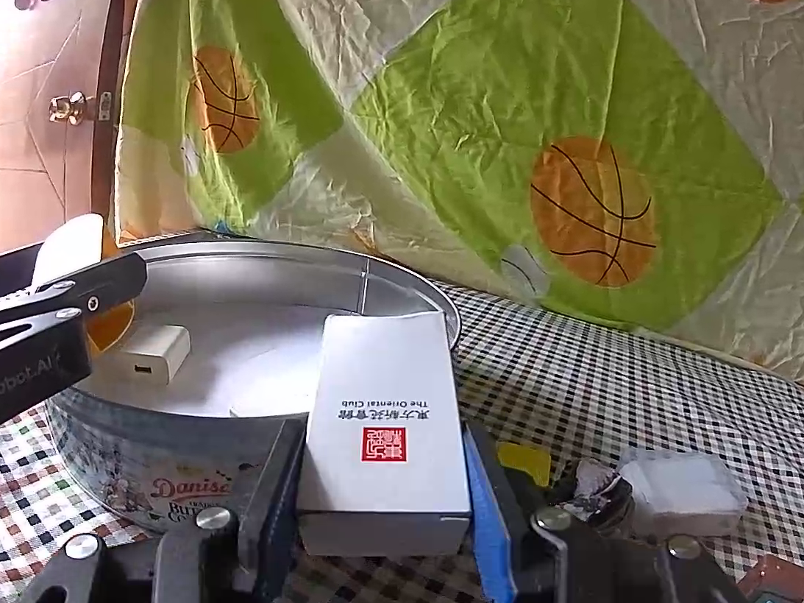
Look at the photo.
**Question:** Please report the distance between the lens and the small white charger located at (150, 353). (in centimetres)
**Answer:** 25.2 centimetres.

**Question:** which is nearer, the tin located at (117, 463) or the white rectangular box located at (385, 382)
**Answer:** The white rectangular box.

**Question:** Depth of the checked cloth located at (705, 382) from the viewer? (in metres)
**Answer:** 0.374 metres.

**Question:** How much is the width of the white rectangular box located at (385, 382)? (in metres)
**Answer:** 0.039 metres.

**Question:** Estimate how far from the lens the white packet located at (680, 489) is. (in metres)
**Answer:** 0.197 metres.

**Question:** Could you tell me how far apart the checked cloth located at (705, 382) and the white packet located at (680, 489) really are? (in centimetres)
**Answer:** 24.6 centimetres.

